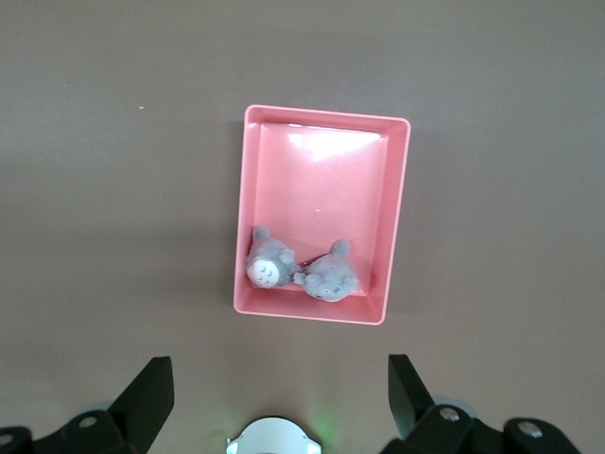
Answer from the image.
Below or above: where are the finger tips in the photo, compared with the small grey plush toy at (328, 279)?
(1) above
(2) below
(2)
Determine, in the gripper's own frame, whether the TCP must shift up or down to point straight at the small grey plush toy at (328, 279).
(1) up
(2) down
(2)
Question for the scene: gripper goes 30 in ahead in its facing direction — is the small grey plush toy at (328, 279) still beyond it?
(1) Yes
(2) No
(2)
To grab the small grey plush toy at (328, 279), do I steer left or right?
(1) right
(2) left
(1)
